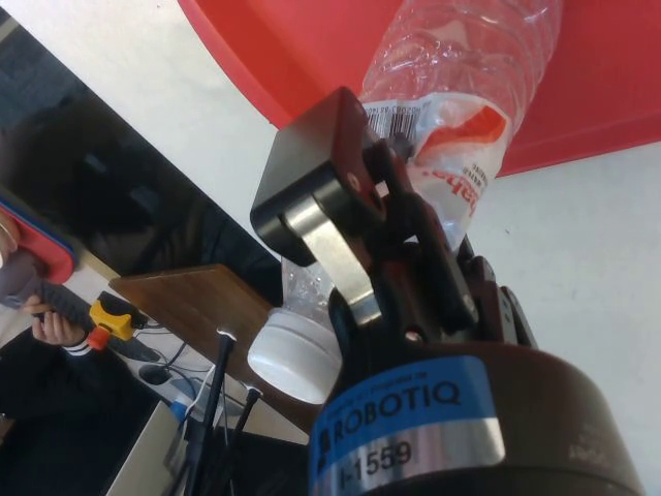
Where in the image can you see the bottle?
(465, 93)

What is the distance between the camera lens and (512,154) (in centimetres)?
40.8

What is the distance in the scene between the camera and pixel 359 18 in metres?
0.39

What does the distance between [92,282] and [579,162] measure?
103.9cm

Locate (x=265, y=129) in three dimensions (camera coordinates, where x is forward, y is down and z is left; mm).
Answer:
(522, -108, 55)

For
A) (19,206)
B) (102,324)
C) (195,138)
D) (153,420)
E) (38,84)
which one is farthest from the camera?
(38,84)

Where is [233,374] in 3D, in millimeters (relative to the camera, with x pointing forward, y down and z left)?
(1264, 231, 198)

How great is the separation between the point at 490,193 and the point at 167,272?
65.3cm

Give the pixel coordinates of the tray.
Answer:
(609, 103)

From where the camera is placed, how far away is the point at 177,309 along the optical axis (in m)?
1.09

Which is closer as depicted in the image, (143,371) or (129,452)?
(129,452)

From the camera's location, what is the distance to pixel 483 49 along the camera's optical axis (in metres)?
0.26

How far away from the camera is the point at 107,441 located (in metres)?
1.67

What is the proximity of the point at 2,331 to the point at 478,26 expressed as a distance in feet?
5.60

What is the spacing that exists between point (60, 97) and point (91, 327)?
0.61 metres

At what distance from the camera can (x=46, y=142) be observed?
1.64 m

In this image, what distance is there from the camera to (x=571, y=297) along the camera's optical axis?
1.761 feet

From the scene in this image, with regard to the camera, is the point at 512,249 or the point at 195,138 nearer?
the point at 512,249

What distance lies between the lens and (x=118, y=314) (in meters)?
1.25
